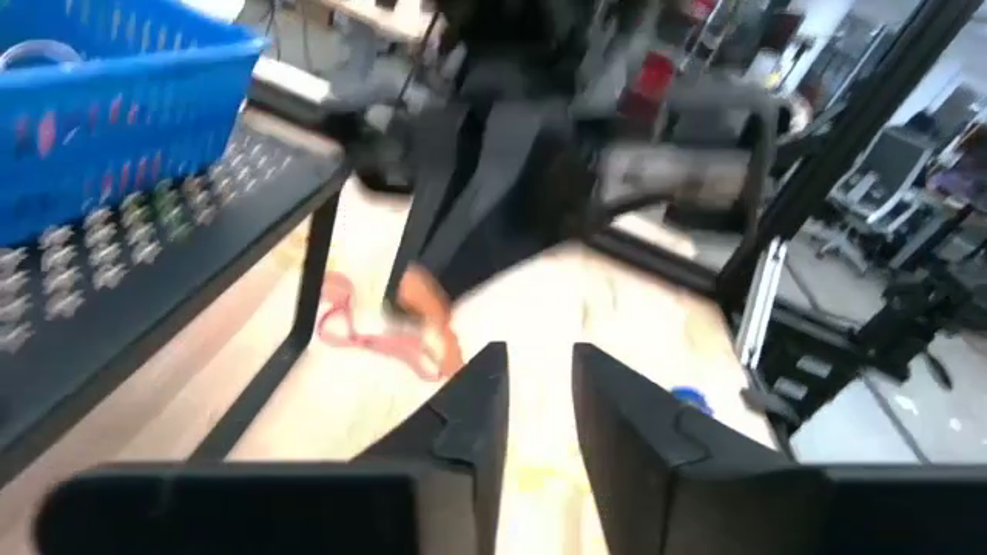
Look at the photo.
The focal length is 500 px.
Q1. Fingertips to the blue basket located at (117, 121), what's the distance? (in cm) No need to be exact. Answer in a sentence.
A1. Right now, the blue basket located at (117, 121) is 15 cm from the gripper tips.

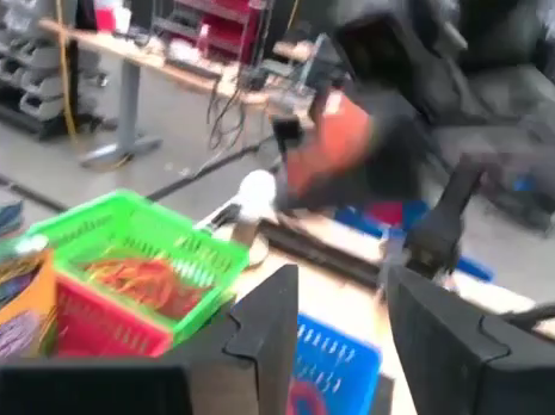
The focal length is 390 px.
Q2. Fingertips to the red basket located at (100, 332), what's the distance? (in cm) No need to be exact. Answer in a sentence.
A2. Right now, the red basket located at (100, 332) is 22 cm from the gripper tips.

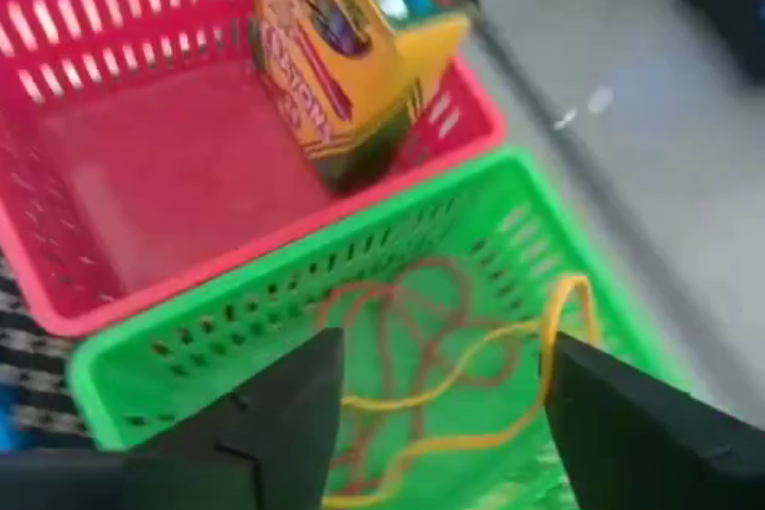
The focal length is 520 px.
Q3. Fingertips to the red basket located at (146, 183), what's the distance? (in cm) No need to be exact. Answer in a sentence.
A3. Right now, the red basket located at (146, 183) is 15 cm from the gripper tips.

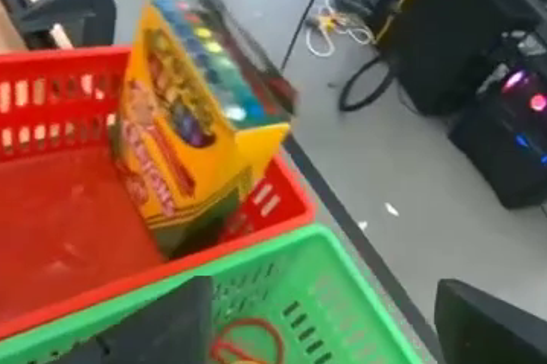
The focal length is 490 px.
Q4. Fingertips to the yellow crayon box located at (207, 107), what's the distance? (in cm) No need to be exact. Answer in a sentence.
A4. Right now, the yellow crayon box located at (207, 107) is 10 cm from the gripper tips.

